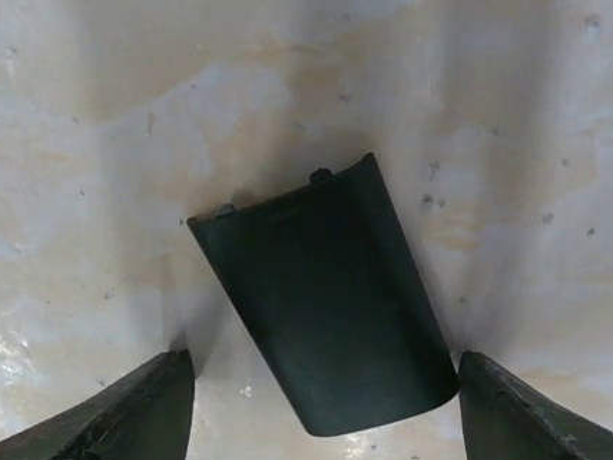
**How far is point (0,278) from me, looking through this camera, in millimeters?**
about 138 mm

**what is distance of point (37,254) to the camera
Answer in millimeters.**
about 134 mm

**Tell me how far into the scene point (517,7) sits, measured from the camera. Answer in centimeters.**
about 10 cm

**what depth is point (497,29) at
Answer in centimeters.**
about 10 cm

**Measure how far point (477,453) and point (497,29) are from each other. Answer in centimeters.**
about 8 cm

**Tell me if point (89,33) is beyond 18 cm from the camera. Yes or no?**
no

